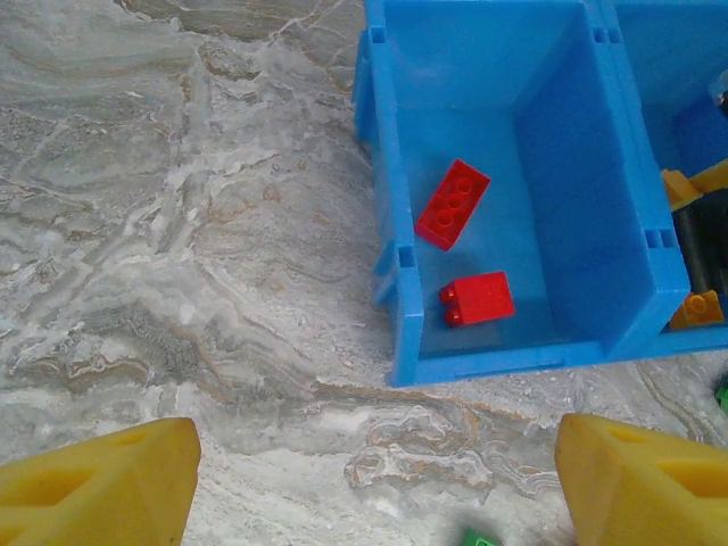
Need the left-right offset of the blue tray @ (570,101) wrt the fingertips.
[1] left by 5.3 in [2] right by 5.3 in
2
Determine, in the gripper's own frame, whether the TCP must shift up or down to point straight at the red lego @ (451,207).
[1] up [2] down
2
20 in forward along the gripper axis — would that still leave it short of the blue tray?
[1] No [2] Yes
1
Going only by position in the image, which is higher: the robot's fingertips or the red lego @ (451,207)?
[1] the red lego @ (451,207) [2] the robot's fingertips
1
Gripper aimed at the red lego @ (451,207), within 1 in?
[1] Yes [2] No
2
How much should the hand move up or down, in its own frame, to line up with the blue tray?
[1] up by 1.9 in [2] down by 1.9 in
1
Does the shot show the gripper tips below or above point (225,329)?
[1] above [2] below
2
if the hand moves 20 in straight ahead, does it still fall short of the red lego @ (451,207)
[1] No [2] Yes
1
